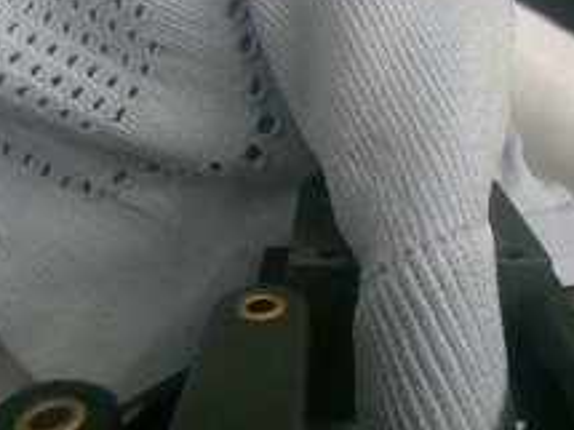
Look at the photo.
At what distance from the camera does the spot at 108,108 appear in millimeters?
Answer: 115 mm.
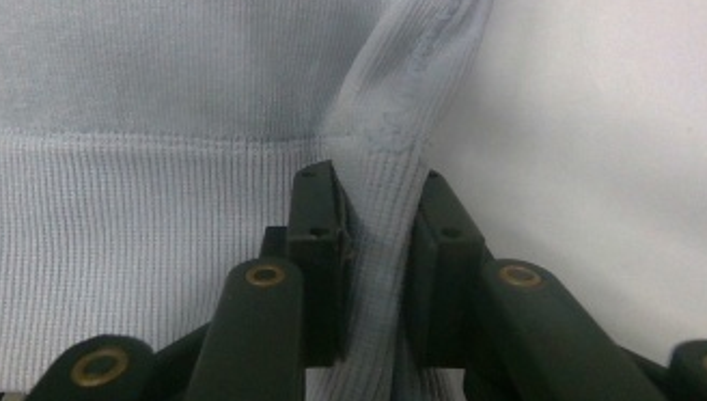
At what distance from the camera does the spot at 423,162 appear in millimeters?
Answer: 91 mm.
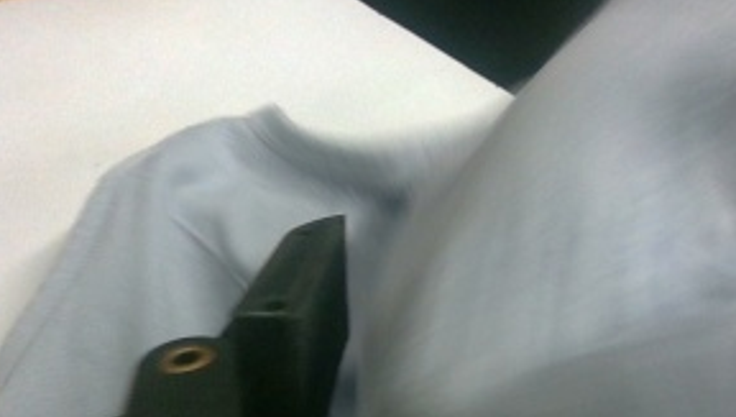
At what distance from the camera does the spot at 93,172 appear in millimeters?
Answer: 295 mm.
